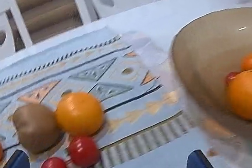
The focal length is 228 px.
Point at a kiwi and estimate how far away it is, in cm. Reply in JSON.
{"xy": [36, 128], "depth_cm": 25.0}
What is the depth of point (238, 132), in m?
0.177
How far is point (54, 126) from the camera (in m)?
0.265
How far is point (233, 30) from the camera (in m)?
0.310
